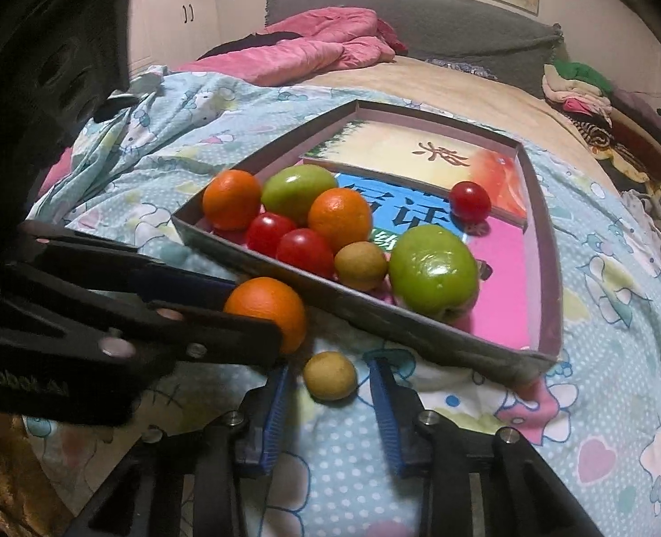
Operator: is the small tan-yellow round fruit seen at (330, 375) nearer to camera compared to the spot at (253, 448)
Yes or no?
Robot: No.
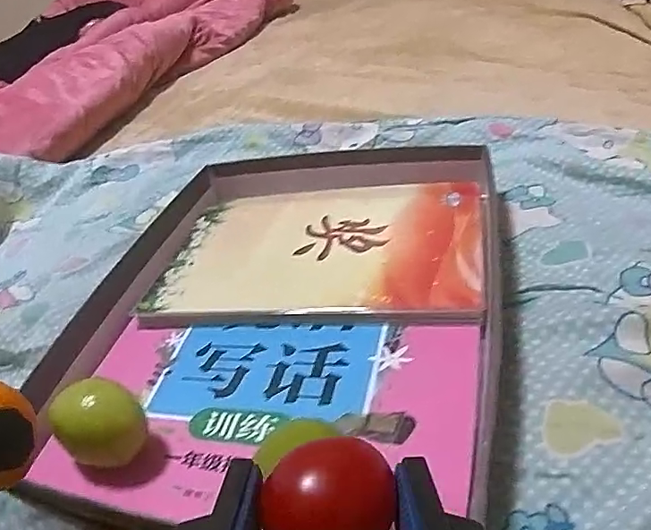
Operator: is the spot at (112, 136) nearer to camera compared to the spot at (304, 321)
Yes or no?
Robot: No.
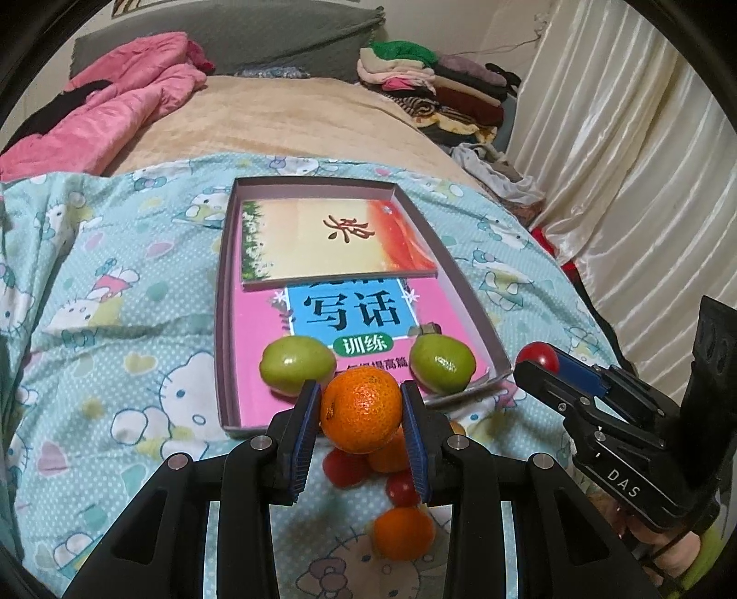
Operator: is the spot at (298, 326) nearer to camera compared to the shallow box seen at (221, 332)
Yes or no?
Robot: No.
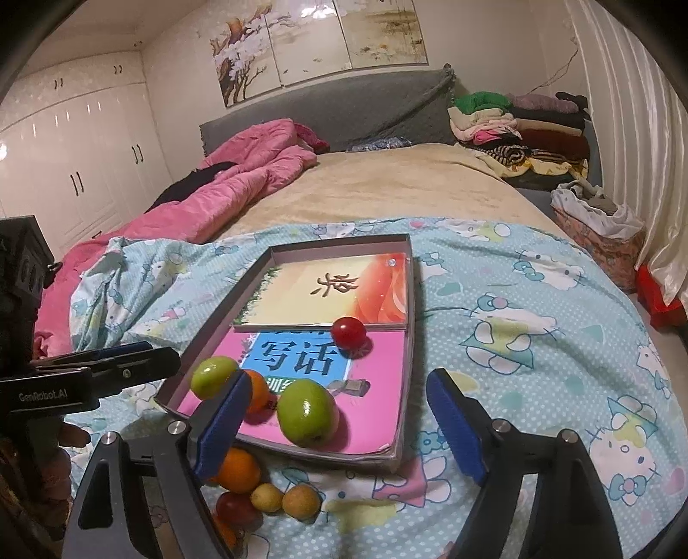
Operator: is the spot at (348, 95) nearer to camera compared to the pink quilt seen at (253, 176)
Yes or no?
Robot: No.
